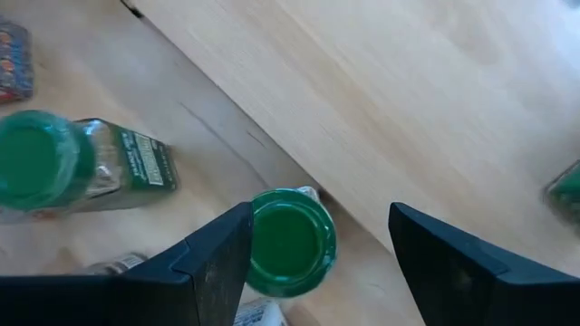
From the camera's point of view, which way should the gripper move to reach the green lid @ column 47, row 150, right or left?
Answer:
left
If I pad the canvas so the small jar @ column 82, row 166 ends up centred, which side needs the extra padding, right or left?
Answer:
left
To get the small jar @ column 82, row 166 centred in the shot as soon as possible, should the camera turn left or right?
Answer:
left
